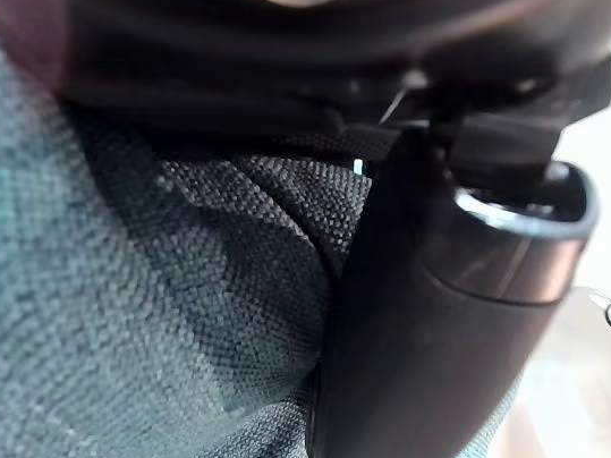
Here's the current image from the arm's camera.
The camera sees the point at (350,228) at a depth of 70mm.
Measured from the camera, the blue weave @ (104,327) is 54mm away.
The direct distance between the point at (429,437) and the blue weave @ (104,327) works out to 63mm.
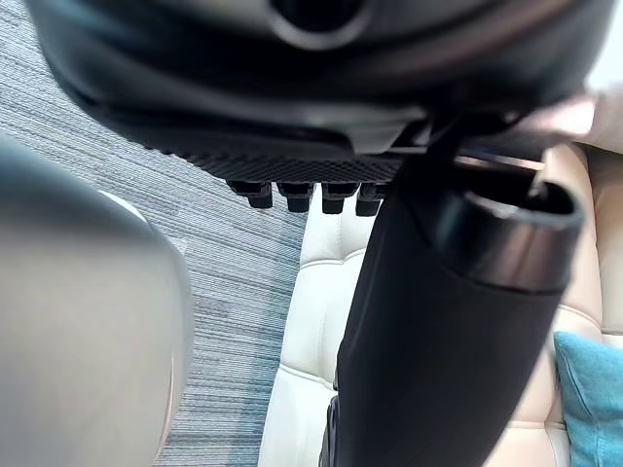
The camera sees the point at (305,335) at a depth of 548mm.
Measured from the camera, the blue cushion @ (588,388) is 412mm away.
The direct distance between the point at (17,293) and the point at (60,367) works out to 36mm.
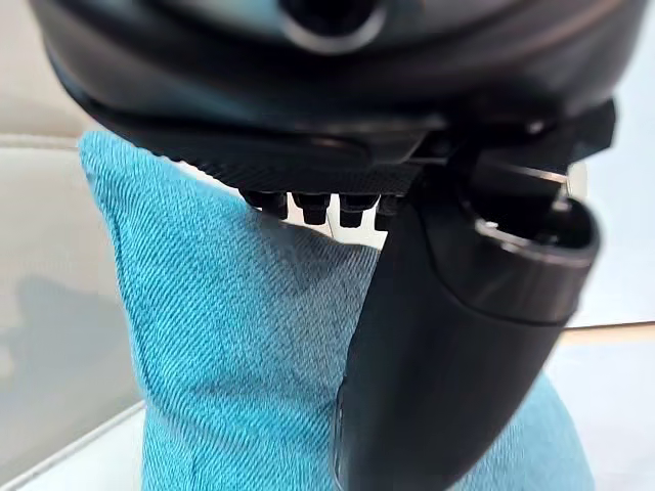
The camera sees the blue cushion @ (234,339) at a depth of 104mm.
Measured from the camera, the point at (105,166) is 98mm away.
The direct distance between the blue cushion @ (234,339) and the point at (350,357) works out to 43mm.
